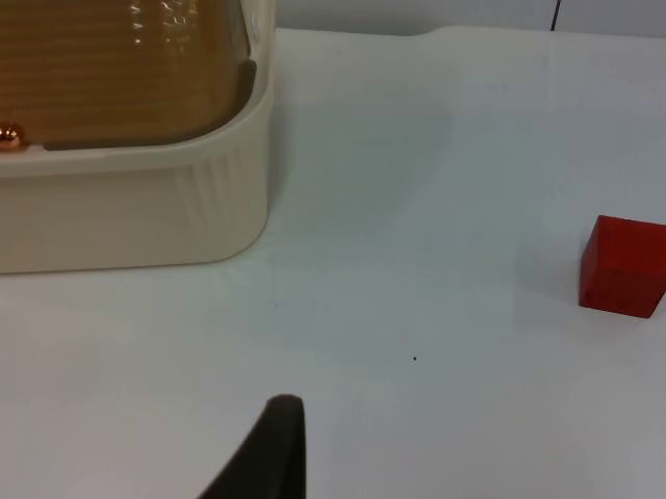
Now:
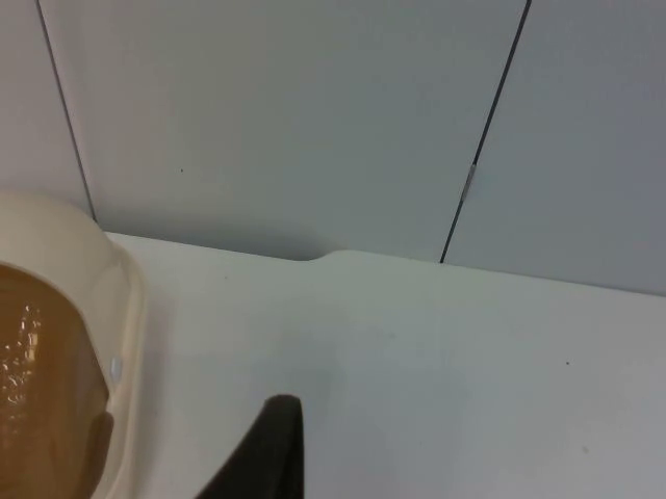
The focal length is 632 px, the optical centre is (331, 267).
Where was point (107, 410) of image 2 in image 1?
[250, 58]
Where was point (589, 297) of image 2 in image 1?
out of view
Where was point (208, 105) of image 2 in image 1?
out of view
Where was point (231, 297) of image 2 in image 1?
[344, 66]
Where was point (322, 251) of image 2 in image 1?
[429, 31]
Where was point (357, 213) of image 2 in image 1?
out of view
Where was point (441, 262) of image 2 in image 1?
[552, 30]
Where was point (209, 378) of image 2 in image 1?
[329, 121]
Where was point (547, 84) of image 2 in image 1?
out of view
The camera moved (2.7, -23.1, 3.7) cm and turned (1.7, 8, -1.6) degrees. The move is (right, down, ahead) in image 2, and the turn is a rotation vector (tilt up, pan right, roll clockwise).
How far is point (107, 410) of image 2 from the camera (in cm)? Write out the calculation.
Match in image 1: (250, 58)
Lens distortion: small
Without the rotation = (250, 58) rotated by (-1.7, -8, 1.6) degrees = (165, 70)
Parallax in y = 70 − 410 = -340 px
Pixels from centre = 70 − 267 = -197 px
Depth = (focal length × move down − pixels from centre × move ahead) ÷ parallax = (632 × (-23.1) − (-197) × 3.7) ÷ (-340) = (-14599.2 − (-728.9)) ÷ (-340) = -13870.3 ÷ (-340) = 40.8 cm
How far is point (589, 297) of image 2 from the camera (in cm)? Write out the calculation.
Match in image 1: out of view, so can't triangulate
Depth by eye ≈ 70.2 cm
